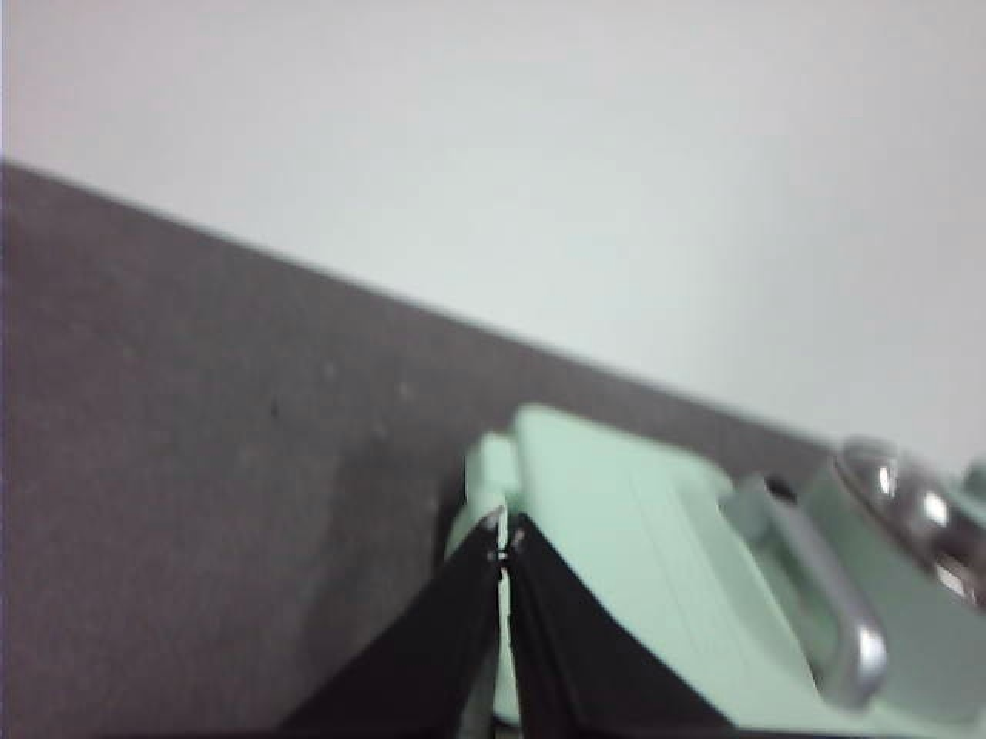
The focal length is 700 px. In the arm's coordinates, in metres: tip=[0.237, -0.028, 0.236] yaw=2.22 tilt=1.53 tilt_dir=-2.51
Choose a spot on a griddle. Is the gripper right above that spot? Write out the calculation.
Griddle: pixel (646, 539)
Going straight down, the gripper lands: below the picture
Error right in the picture ≈ 0.129 m
Error up in the picture ≈ 0.211 m
Picture right, in the arm's axes = (cos(yaw), sin(yaw)) = (cos(2.22), sin(2.22)) = (-0.605, 0.797)
Picture up, in the arm's axes = (-sin(yaw), cos(yaw)) = (-0.797, -0.605)
Move = error right × picture right + error up × picture up = 0.129 × (-0.605, 0.797) + 0.211 × (-0.797, -0.605) = (-0.246, -0.025) m
New position = tip + move = (0.237, -0.028) + (-0.246, -0.025) = (-0.009, -0.053) m
Distance to move = √((-0.246)² + (-0.025)²) = 0.247 m
Lined up (within 0.02 m)? 0.247 ≥ 0.02, so no
